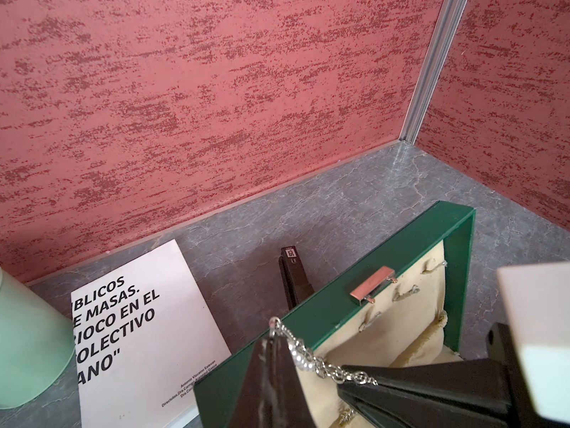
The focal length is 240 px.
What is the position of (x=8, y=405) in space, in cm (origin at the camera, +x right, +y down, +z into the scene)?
(-32.6, 21.0, 26.3)

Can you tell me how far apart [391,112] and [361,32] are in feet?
0.807

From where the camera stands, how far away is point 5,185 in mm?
312

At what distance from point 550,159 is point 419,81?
313 millimetres

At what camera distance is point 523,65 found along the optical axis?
493 mm

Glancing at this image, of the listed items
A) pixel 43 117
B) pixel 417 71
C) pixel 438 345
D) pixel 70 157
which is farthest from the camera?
pixel 417 71

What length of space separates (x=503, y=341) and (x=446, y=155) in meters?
0.667

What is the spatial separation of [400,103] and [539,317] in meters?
0.709

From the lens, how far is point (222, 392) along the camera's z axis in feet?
0.398

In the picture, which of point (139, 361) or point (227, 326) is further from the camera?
point (227, 326)

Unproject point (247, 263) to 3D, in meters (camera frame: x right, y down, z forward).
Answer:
(-0.066, 0.080, 0.414)

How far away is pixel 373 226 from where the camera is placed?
1.561 feet

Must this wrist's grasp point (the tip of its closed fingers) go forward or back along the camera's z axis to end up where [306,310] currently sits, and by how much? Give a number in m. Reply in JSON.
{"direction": "forward", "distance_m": 0.055}

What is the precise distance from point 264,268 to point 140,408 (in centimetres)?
22.7

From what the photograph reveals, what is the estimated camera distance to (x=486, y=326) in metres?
0.350

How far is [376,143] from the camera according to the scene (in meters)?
0.706

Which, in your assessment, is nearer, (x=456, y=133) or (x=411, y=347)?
(x=411, y=347)

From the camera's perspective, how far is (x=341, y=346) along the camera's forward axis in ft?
0.600

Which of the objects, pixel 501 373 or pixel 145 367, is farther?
pixel 145 367

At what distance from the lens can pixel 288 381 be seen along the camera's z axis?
0.232 feet

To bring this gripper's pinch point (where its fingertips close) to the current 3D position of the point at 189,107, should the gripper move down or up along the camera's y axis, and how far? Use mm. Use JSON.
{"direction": "up", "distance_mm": 213}

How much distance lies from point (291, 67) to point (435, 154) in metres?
0.497

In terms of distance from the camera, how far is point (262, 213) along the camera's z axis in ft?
1.636

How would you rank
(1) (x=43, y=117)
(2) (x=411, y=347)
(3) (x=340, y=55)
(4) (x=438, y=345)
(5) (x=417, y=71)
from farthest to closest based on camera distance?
(5) (x=417, y=71), (3) (x=340, y=55), (1) (x=43, y=117), (4) (x=438, y=345), (2) (x=411, y=347)

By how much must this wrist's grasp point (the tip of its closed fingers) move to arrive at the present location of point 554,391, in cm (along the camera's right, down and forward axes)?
(7.5, -0.7, -2.8)

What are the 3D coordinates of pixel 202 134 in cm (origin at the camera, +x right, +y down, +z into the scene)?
(-14.8, -13.3, 42.1)

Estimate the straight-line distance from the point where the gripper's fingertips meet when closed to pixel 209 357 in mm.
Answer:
223
